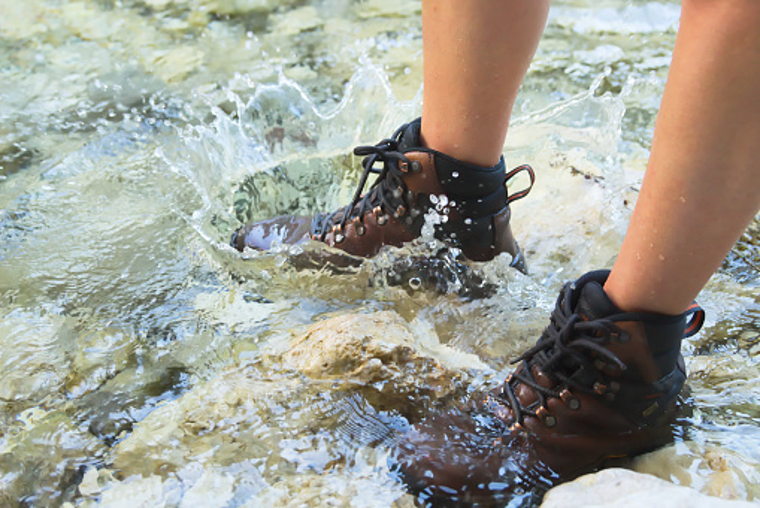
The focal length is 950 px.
- Does the brown leather hiking boot at (408, 205) fit in 1.8 in of space side to side?
- no
- What size is the brown leather hiking boot at (408, 205) along its longest edge, in inches?
- The overall length of the brown leather hiking boot at (408, 205) works out to 11.0 in.
- What's the depth of the brown leather hiking boot at (408, 205) in this frame, in inches?
- The distance between the lens and the brown leather hiking boot at (408, 205) is 35.4 in.
- Guess how far the submerged rock at (374, 350) is from the lens. Give it in inches.
- The estimated depth of the submerged rock at (374, 350) from the camera is 32.0 in.
